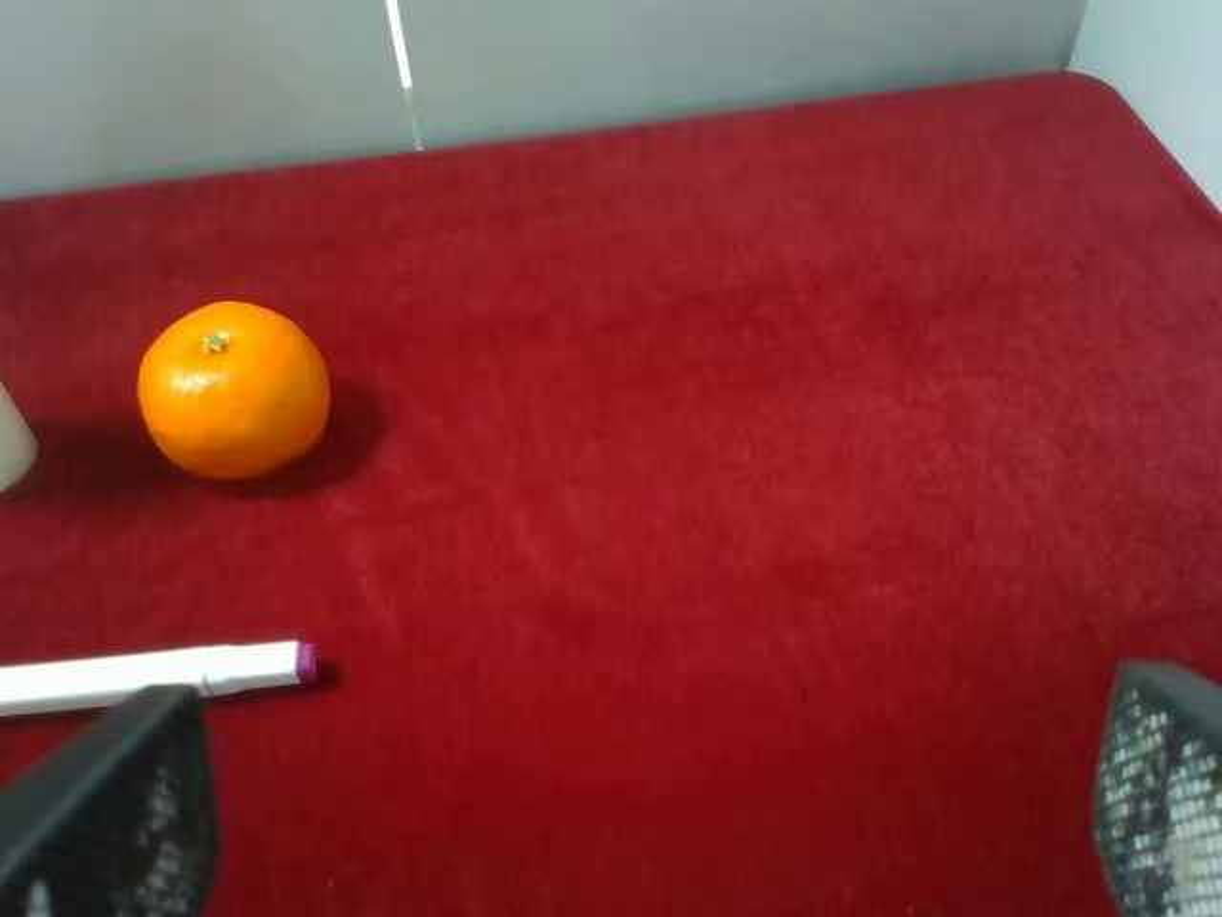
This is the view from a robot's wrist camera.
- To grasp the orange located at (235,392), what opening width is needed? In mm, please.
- 72 millimetres
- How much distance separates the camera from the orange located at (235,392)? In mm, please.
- 455 millimetres
